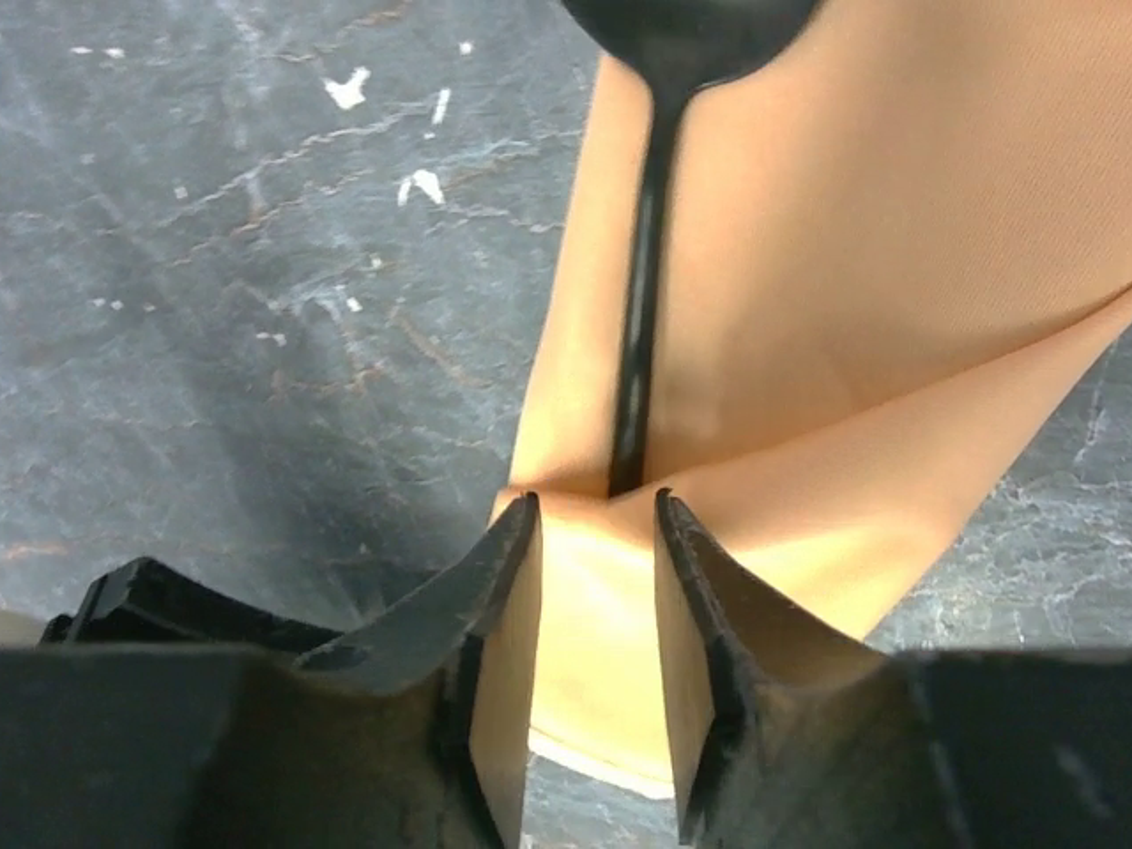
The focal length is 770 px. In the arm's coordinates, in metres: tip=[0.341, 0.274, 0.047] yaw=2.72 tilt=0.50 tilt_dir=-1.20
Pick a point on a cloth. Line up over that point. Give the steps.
Cloth: at (950, 181)
Going straight down, the gripper lands at: (625, 471)
Gap right in the image: about 0.051 m
Gap up in the image: about 0.063 m
Image right, in the arm's axes = (cos(yaw), sin(yaw)) = (cos(2.72), sin(2.72)) = (-0.912, 0.409)
Image up, in the arm's axes = (-sin(yaw), cos(yaw)) = (-0.409, -0.912)
Move = gap right * image right + gap up * image up = 0.051 * (-0.912, 0.409) + 0.063 * (-0.409, -0.912) = (-0.072, -0.037) m
Target = tip + move = (0.341, 0.274) + (-0.072, -0.037) = (0.269, 0.237) m
Length of the move = sqrt((-0.072)^2 + (-0.037)^2) = 0.081 m
Lined up before moving (within 0.02 m)? 0.081 >= 0.02, so no
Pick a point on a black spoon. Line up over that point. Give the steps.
Black spoon: at (690, 43)
Going straight down, the gripper lands at: (625, 471)
Gap right in the image: about 0.007 m
Gap up in the image: about 0.081 m
Image right, in the arm's axes = (cos(yaw), sin(yaw)) = (cos(2.72), sin(2.72)) = (-0.912, 0.409)
Image up, in the arm's axes = (-sin(yaw), cos(yaw)) = (-0.409, -0.912)
Move = gap right * image right + gap up * image up = 0.007 * (-0.912, 0.409) + 0.081 * (-0.409, -0.912) = (-0.040, -0.071) m
Target = tip + move = (0.341, 0.274) + (-0.040, -0.071) = (0.301, 0.203) m
Length of the move = sqrt((-0.040)^2 + (-0.071)^2) = 0.081 m
Lined up before moving (within 0.02 m)? 0.081 >= 0.02, so no
